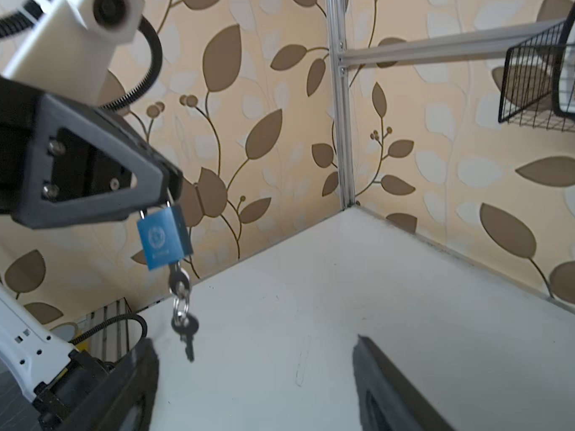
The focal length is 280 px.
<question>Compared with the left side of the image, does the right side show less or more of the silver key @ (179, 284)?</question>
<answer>less</answer>
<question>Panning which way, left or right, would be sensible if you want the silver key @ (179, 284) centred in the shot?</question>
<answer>left</answer>
